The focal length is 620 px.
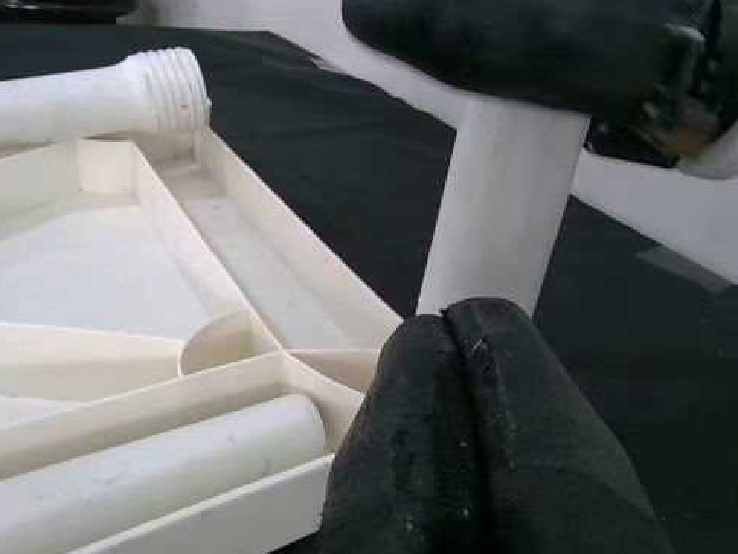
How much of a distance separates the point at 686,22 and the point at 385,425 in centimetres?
11.8

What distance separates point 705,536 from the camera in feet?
0.76

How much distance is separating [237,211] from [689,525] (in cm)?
28.8

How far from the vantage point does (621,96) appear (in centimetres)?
13.8

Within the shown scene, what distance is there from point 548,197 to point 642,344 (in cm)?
20.2

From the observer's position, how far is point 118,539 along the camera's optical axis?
0.541ft

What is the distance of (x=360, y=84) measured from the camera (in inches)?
28.67

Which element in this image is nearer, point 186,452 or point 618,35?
point 618,35

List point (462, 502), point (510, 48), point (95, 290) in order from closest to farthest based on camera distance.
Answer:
1. point (462, 502)
2. point (510, 48)
3. point (95, 290)

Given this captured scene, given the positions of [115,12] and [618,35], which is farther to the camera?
[115,12]

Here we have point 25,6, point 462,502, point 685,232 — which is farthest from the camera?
point 25,6

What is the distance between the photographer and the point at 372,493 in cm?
6.3

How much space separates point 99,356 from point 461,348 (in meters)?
0.19

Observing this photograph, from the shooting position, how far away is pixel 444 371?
76mm

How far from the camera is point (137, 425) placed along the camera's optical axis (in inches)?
8.30

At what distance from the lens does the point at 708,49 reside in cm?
14.3

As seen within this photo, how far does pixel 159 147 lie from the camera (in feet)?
1.40

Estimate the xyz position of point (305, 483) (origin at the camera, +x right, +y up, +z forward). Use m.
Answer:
(-0.019, -0.063, 0.195)

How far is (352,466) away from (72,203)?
0.35 metres

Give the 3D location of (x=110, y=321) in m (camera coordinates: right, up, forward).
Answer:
(-0.114, -0.020, 0.287)

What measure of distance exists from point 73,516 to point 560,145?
168 millimetres

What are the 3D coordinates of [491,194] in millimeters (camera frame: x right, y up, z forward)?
(36, 24, 180)

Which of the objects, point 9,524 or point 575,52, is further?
point 9,524
